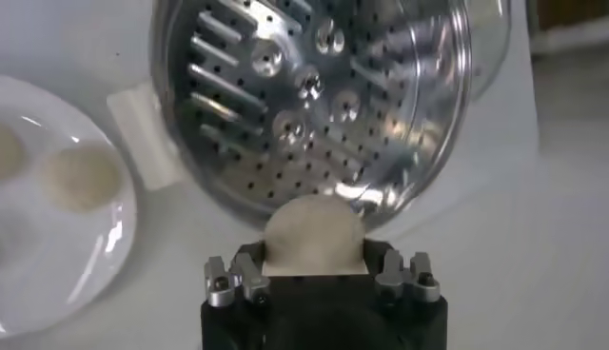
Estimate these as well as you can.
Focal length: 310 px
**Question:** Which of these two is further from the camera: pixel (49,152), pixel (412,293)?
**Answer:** pixel (49,152)

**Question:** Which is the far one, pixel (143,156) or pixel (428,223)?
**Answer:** pixel (428,223)

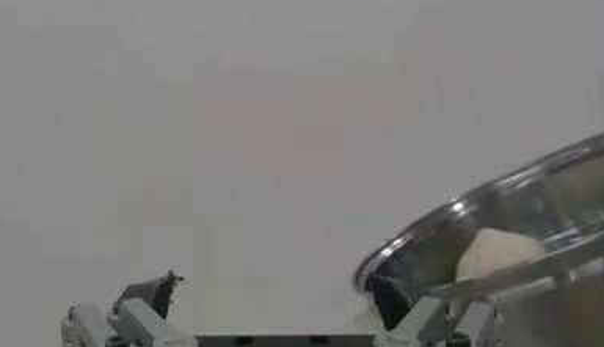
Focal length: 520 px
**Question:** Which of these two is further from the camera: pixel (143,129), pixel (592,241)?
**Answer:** pixel (143,129)

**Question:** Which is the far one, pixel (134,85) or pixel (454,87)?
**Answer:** pixel (454,87)

